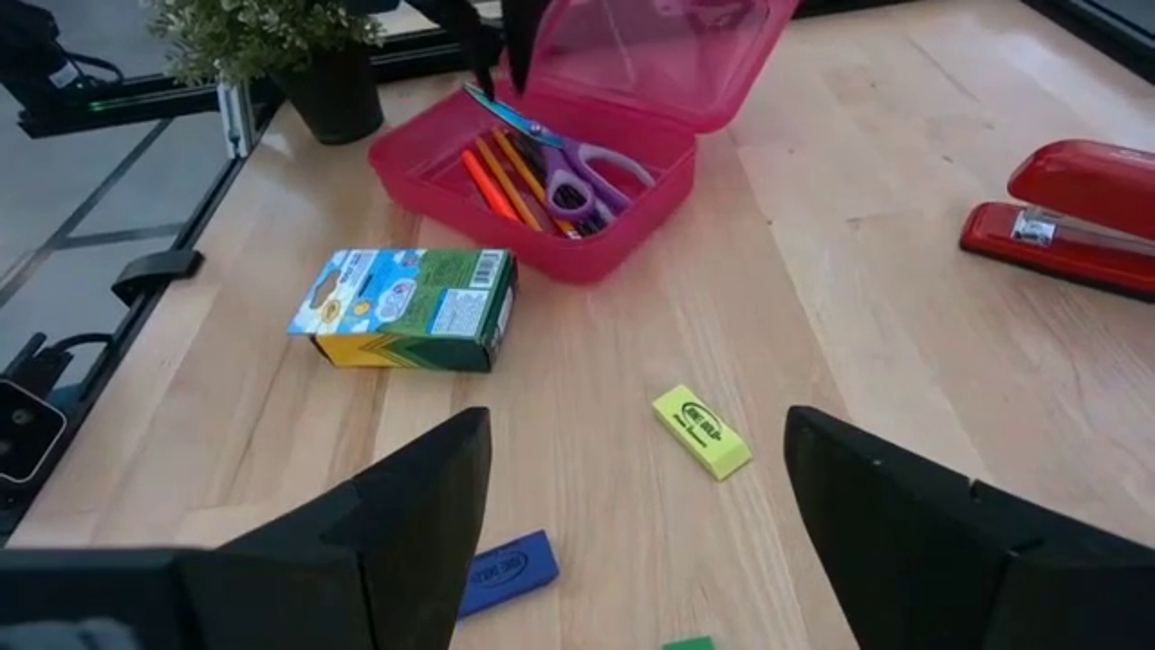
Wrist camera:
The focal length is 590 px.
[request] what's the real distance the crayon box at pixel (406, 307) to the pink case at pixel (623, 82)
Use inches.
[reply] 9.9 in
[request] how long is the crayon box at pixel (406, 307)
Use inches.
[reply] 4.9 in
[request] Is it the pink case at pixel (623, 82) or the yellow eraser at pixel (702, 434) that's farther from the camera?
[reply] the pink case
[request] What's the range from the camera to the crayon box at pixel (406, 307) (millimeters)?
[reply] 323 mm
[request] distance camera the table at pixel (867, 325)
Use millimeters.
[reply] 307 mm
